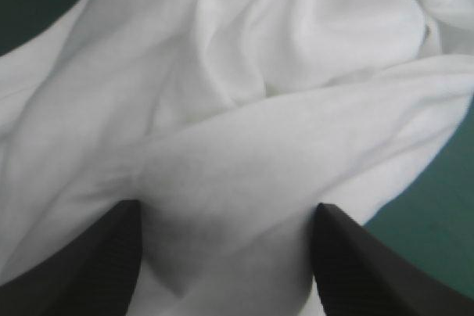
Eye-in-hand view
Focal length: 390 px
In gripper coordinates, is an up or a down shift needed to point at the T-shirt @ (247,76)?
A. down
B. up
B
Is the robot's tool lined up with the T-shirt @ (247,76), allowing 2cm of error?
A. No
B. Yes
A
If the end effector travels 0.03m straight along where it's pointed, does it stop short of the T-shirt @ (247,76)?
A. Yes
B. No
B
